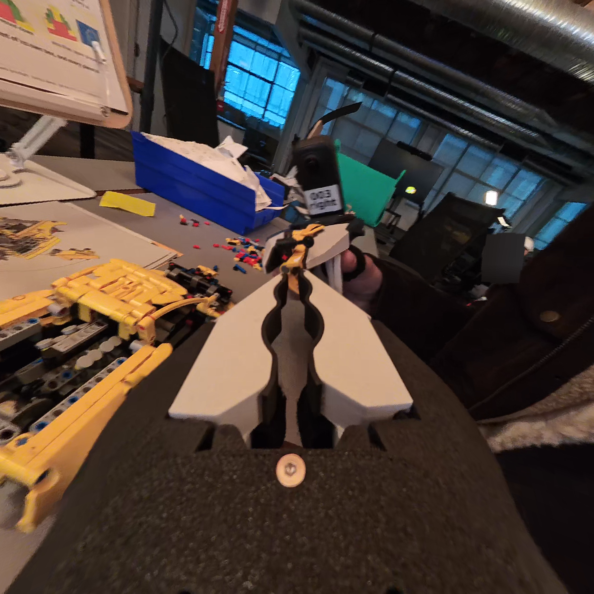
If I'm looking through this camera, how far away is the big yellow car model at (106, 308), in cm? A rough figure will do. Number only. 17
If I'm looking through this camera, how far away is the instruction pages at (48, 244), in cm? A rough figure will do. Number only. 29
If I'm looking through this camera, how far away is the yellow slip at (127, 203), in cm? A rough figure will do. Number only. 46
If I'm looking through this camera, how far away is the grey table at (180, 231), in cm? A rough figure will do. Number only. 45
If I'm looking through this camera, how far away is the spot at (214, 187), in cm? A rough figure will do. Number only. 50
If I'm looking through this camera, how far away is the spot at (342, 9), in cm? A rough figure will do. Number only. 410
